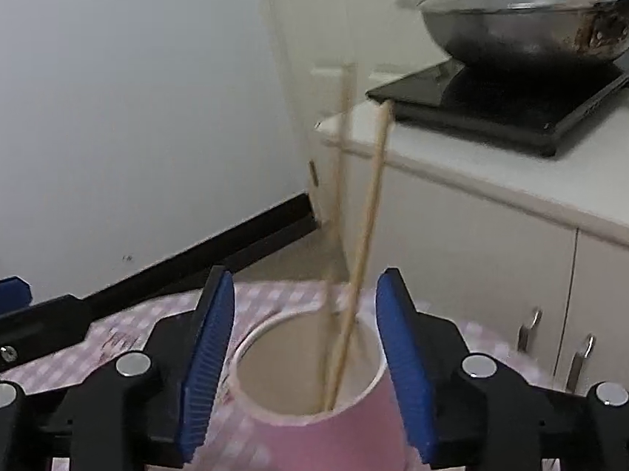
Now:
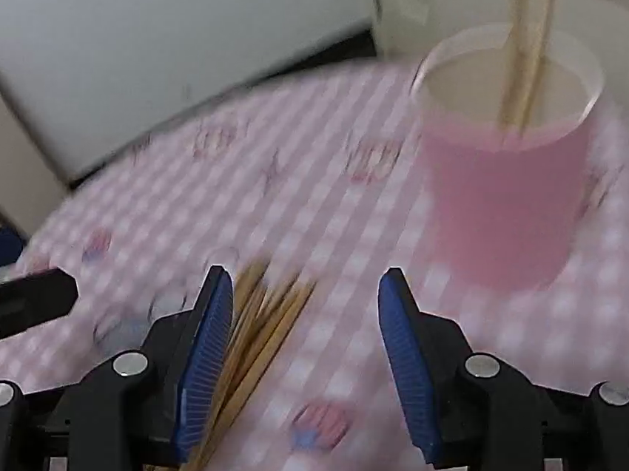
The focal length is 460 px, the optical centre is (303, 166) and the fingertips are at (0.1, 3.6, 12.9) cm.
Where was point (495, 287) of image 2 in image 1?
out of view
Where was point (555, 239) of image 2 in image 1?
[383, 465]
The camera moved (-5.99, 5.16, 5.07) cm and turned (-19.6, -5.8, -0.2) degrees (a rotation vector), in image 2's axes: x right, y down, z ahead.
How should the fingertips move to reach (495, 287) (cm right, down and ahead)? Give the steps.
Same point in image 1: out of view, so can't triangulate
Depth ≈ 21.1 cm
Right of the camera ≈ 9.6 cm
Down from the camera ≈ 6.1 cm
From the fingertips = (right, down, depth) - fingertips = (9.6, 6.1, 21.1) - (0.1, 3.6, 12.9) = (9.5, 2.5, 8.2) cm
Between the fingers? no
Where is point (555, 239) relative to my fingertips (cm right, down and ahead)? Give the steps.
Same point in image 1: (383, 465)
Lens distortion: too large to triangulate
Depth ≈ 18.4 cm
Right of the camera ≈ 11.4 cm
Down from the camera ≈ 3.3 cm
From the fingertips = (right, down, depth) - fingertips = (11.4, 3.3, 18.4) - (0.1, 3.6, 12.9) = (11.3, -0.3, 5.5) cm
Between the fingers? no
